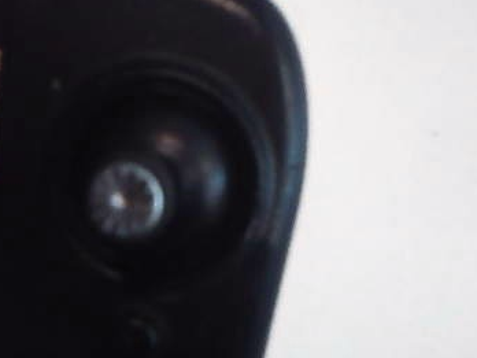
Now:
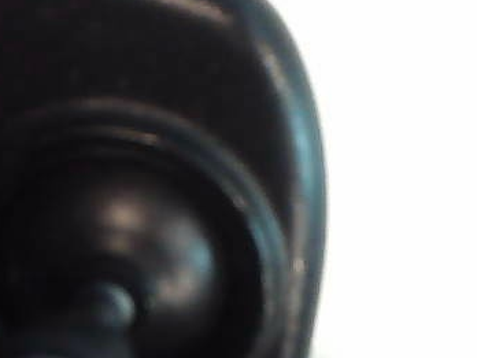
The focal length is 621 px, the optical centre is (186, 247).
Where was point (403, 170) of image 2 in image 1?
[379, 144]
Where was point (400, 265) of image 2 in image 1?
[373, 220]
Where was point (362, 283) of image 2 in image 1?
[342, 233]
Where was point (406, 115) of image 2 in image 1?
[383, 101]
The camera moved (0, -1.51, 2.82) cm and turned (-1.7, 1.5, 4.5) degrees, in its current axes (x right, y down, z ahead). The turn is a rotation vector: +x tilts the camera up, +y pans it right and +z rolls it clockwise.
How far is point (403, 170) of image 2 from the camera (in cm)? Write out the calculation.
In image 1: (379, 144)
Lens distortion: small
Without the rotation = (379, 144) rotated by (1.7, -1.5, -4.5) degrees = (353, 112)
Disparity in y = 112 − 170 = -58 px
Pixels from centre = 112 − 247 = -135 px
Depth = (focal length × move down − pixels from centre × move ahead) / disparity = (621 × (-1.51) − (-135) × 2.82) / (-58) = (-937.71 − (-380.7)) / (-58) = -557.01 / (-58) = 9.6 cm
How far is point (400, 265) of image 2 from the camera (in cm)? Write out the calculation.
In image 1: (373, 220)
Lens distortion: small
Without the rotation = (373, 220) rotated by (1.7, -1.5, -4.5) degrees = (352, 188)
Disparity in y = 188 − 265 = -77 px
Pixels from centre = 188 − 247 = -59 px
Depth = (focal length × move down − pixels from centre × move ahead) / disparity = (621 × (-1.51) − (-59) × 2.82) / (-77) = (-937.71 − (-166.38)) / (-77) = -771.33 / (-77) = 10.0 cm
